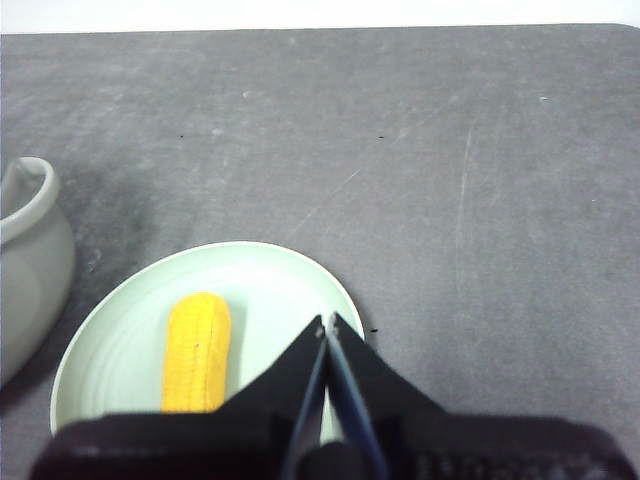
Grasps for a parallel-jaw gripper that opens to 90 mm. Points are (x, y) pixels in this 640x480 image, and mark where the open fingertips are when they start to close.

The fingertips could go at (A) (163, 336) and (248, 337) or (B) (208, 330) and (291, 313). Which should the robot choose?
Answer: A

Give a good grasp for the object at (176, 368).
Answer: [[160, 369], [244, 362]]

